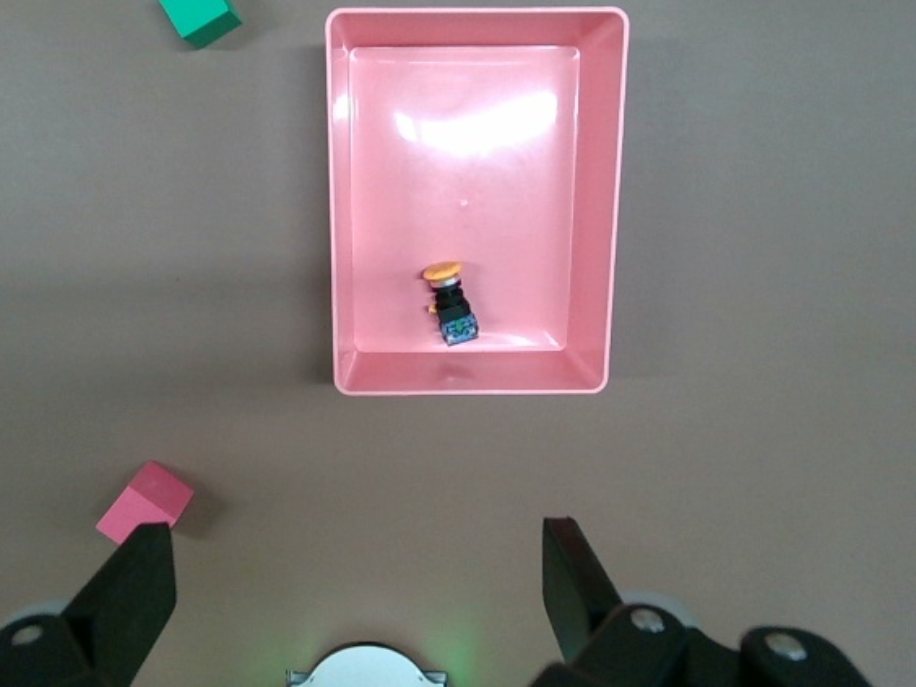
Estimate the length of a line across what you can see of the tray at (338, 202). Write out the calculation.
Actual span ~ 32.4 cm
Opposite edges: (476, 10), (476, 393)
Span in pixels = 393 - 10 = 383 px
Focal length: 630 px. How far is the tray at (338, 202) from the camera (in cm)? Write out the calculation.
Depth = focal length * actual span / span in pixels = 630 * 32.4 / 383 = 53.3 cm
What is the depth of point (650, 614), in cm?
10.4
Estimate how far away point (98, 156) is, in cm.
60.9
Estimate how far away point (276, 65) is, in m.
0.593
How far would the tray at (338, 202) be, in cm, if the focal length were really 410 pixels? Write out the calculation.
Depth = focal length * actual span / span in pixels = 410 * 32.4 / 383 = 34.7 cm
